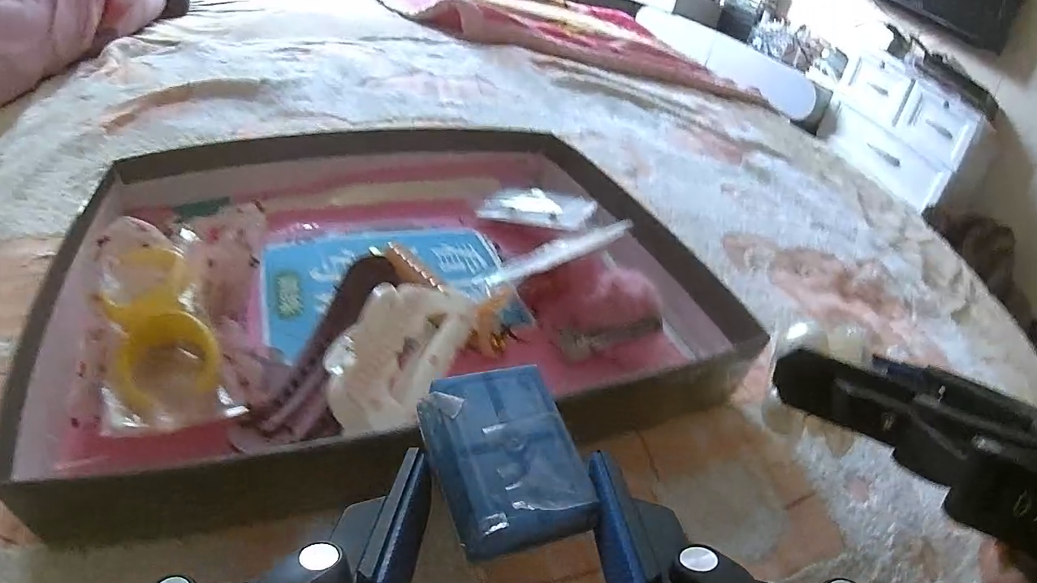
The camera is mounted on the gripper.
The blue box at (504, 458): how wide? About 0.031 meters across.
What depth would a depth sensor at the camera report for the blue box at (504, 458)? I'd say 0.105 meters.
